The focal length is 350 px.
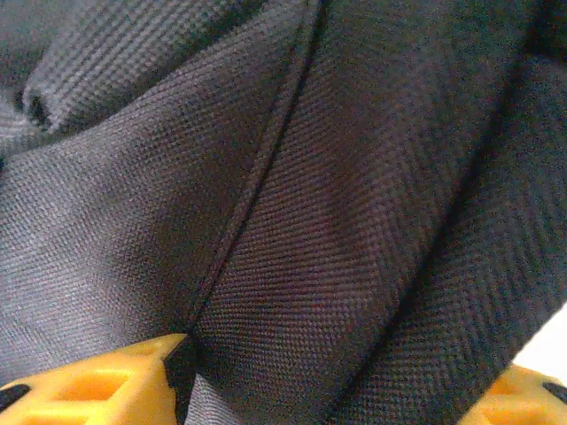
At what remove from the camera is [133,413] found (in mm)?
59

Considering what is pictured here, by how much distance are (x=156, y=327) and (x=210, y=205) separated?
0.124 ft

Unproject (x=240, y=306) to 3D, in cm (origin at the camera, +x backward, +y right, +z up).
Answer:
(-8.1, -1.0, -2.1)

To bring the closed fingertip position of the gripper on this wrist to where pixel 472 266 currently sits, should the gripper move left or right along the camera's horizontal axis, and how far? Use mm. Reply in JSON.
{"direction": "right", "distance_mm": 28}

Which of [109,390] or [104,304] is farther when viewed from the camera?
[104,304]

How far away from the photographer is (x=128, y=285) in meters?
0.09

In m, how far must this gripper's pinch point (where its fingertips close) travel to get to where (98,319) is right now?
0.05

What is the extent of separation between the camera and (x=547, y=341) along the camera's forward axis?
118 mm

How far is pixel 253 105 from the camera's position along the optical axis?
0.244ft

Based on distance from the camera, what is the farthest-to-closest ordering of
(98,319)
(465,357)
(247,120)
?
1. (98,319)
2. (247,120)
3. (465,357)

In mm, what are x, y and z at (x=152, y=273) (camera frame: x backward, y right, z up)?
(-90, -34, -15)

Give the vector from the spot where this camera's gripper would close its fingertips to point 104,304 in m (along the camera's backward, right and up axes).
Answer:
(-0.001, -0.050, 0.011)

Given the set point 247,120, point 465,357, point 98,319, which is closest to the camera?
point 465,357

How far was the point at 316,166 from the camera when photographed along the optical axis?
0.07 m

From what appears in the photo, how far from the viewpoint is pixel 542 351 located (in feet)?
0.39

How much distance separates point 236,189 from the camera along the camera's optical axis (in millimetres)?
80

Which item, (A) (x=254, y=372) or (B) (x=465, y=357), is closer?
(B) (x=465, y=357)

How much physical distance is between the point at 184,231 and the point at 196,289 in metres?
0.01

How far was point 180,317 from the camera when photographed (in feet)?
0.30

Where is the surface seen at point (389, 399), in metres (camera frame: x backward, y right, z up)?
(-0.060, 0.018, -0.032)

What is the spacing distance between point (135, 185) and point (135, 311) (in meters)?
0.04

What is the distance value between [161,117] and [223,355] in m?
0.06

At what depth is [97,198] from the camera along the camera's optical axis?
8.6 cm
